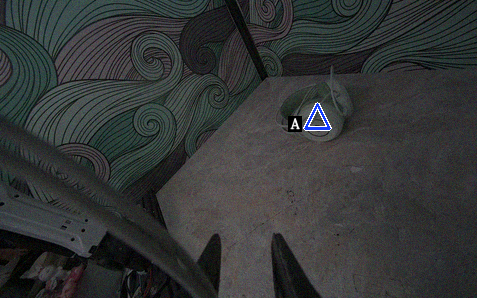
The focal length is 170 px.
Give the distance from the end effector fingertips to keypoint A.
Estimated at 0.336 m.
